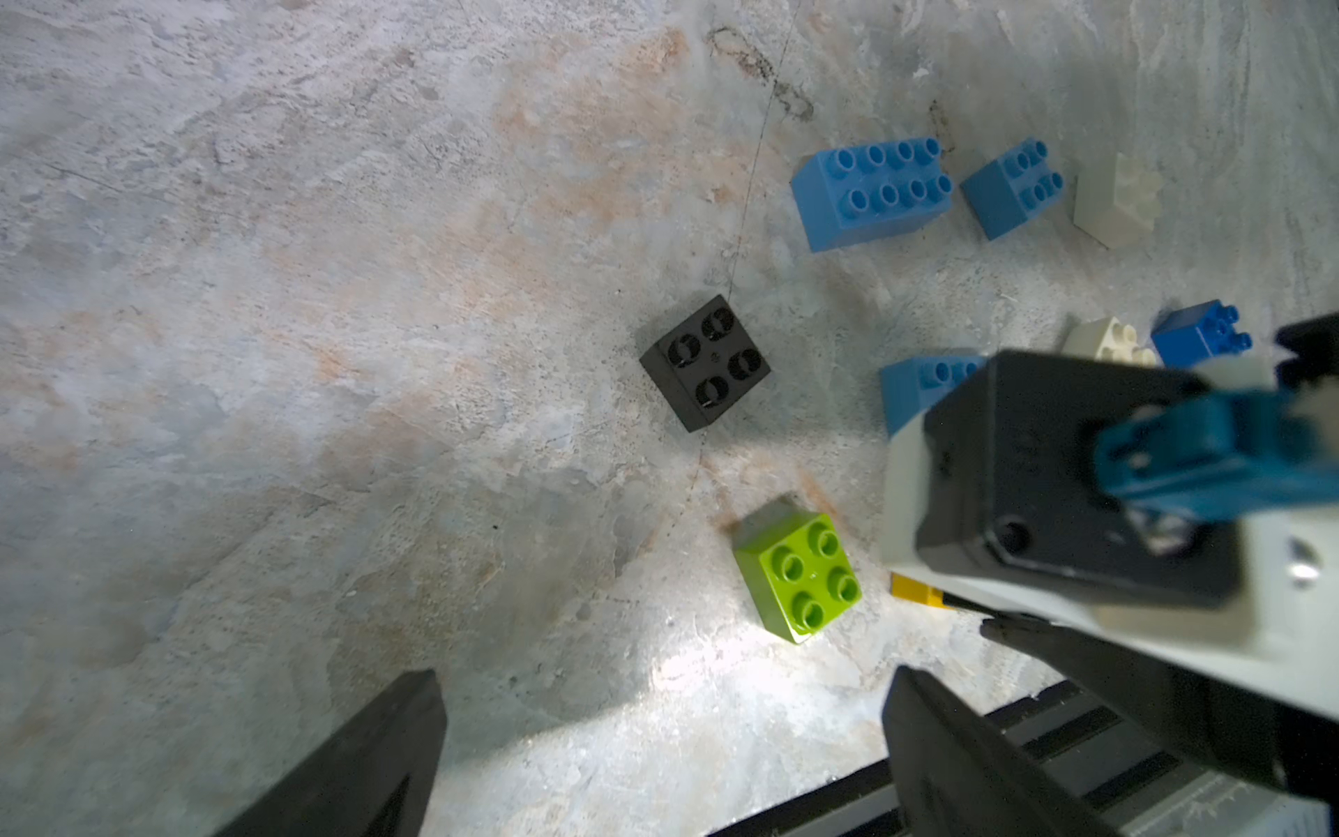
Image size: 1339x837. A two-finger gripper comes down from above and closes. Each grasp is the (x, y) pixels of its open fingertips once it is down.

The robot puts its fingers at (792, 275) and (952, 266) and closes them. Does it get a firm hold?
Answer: No

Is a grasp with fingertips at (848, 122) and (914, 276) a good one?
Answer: Yes

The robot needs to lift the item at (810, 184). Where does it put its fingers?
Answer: [[845, 142], [884, 262]]

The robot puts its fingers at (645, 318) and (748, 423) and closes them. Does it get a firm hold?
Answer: Yes

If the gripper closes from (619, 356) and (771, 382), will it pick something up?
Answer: Yes

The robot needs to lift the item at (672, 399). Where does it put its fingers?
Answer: [[642, 414], [750, 329]]

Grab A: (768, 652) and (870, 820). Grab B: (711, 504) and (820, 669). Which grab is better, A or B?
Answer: B

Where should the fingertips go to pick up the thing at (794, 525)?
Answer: [[730, 614], [840, 530]]

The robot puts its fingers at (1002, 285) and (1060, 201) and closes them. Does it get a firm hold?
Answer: No

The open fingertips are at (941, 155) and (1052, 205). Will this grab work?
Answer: Yes

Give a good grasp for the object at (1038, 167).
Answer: [[987, 144], [1006, 252]]

